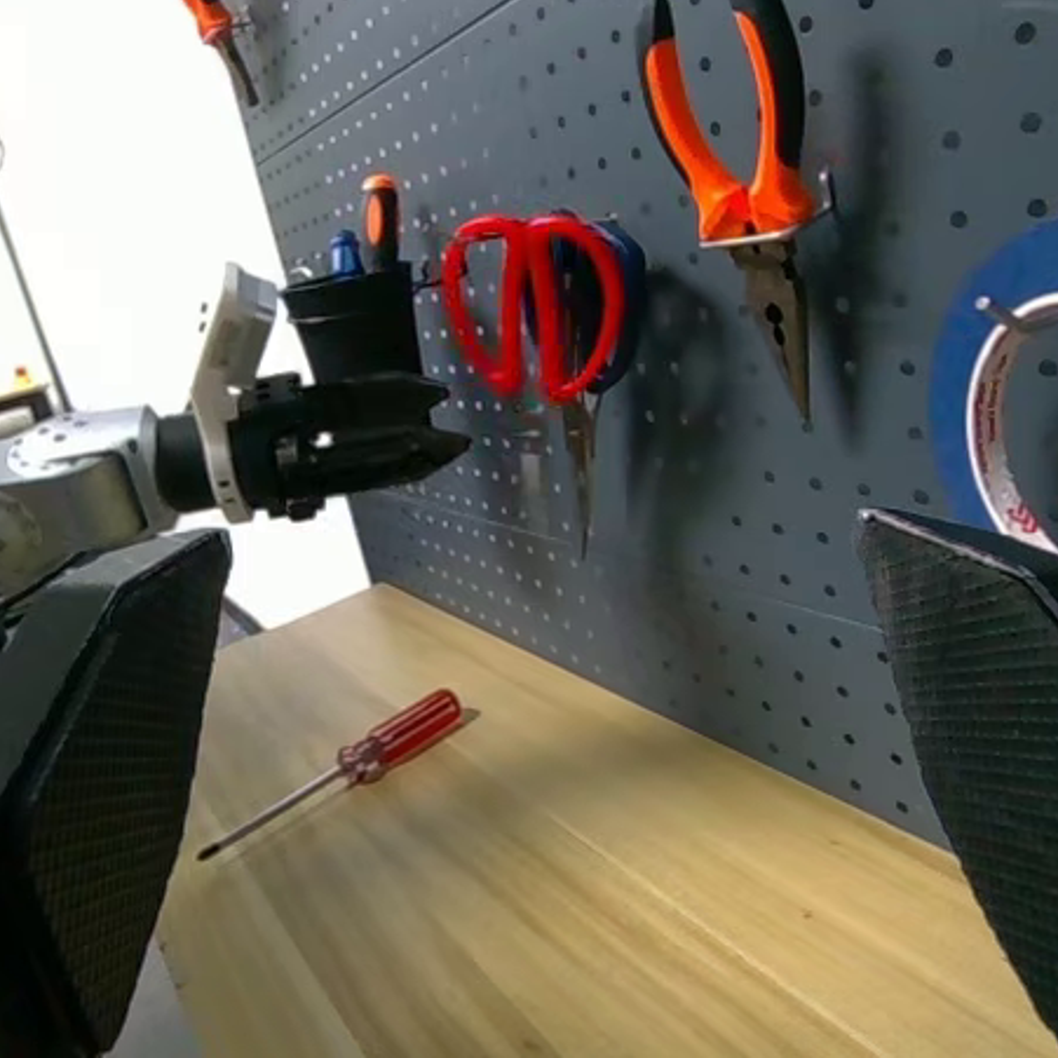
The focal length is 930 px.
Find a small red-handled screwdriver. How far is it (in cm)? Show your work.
Location: (430, 719)
Endpoints: (204, 860), (459, 701)
Size in the image = √((459 − 204)² + (860 − 701)²) = 301 px
Real size ≈ 17.8 cm
Distance from the camera = focal length × real size ÷ size in the image = 930 × 17.8 ÷ 301 = 55.0 cm
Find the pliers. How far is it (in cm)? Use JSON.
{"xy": [751, 224], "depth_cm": 31.6}
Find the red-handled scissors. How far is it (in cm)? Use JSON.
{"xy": [529, 238], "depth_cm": 41.1}
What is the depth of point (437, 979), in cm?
39.0
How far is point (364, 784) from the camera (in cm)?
55.6
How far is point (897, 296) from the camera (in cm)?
30.2
